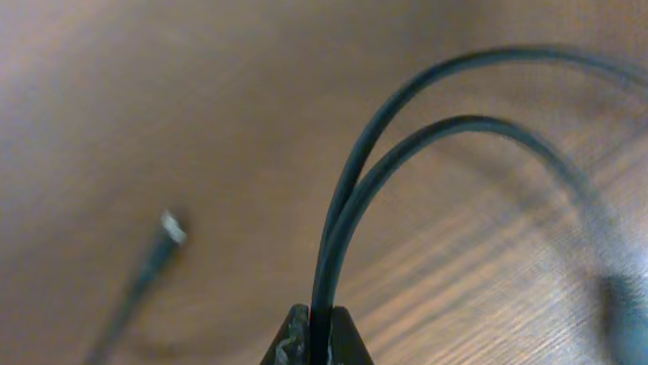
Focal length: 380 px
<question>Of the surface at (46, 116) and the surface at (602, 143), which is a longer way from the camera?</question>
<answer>The surface at (46, 116)</answer>
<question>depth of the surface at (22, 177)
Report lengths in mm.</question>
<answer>About 252 millimetres</answer>
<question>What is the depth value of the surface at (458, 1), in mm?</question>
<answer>About 219 millimetres</answer>
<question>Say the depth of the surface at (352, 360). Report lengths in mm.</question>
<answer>About 65 millimetres</answer>
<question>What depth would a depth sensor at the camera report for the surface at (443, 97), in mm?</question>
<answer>About 207 millimetres</answer>
